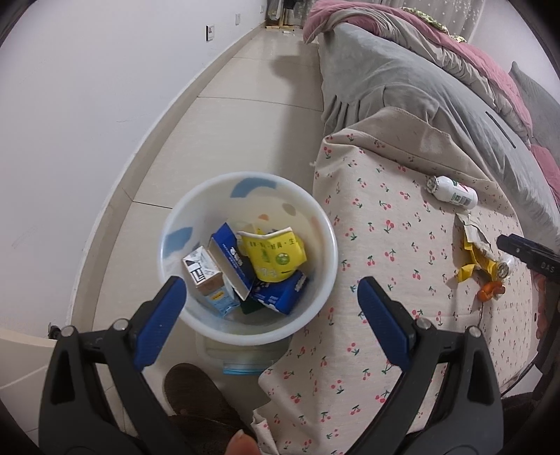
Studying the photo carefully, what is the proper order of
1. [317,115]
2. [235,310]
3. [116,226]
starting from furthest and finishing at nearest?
[317,115] > [116,226] > [235,310]

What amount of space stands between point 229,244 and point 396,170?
25.4cm

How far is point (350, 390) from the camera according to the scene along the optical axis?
0.465 feet

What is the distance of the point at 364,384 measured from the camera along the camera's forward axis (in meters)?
0.14

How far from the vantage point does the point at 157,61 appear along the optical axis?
472 millimetres

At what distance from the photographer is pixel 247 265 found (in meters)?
0.29

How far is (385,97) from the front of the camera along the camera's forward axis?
241 mm

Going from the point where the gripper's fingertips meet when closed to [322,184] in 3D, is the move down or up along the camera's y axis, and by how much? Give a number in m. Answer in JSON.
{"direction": "up", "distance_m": 0.087}

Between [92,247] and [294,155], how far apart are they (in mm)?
662

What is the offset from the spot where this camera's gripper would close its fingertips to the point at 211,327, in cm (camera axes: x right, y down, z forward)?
(-5.6, 6.4, 4.8)

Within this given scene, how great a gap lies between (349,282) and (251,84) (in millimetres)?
1031

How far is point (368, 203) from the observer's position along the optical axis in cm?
23.4

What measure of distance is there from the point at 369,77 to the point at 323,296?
14.24 inches

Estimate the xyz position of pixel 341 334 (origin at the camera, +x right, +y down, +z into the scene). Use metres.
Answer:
(0.064, 0.105, 0.171)

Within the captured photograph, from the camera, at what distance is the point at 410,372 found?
0.04m

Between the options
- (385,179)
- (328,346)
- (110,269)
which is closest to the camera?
(328,346)

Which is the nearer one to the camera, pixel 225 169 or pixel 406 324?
pixel 406 324

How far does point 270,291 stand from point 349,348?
132 millimetres

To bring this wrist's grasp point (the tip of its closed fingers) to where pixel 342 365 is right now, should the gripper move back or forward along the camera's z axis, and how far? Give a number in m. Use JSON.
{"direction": "forward", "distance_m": 0.026}

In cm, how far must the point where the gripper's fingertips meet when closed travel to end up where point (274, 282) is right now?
15.4

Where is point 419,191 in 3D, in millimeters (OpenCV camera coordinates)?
(215, -43, 258)

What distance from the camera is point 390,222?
22.8 centimetres

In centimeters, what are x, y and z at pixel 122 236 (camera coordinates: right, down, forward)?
(-42.6, 4.3, 50.8)

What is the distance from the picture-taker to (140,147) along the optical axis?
0.55 meters

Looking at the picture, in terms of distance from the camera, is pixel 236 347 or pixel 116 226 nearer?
pixel 236 347

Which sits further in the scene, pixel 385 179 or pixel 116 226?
pixel 116 226

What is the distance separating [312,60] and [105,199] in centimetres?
146.1
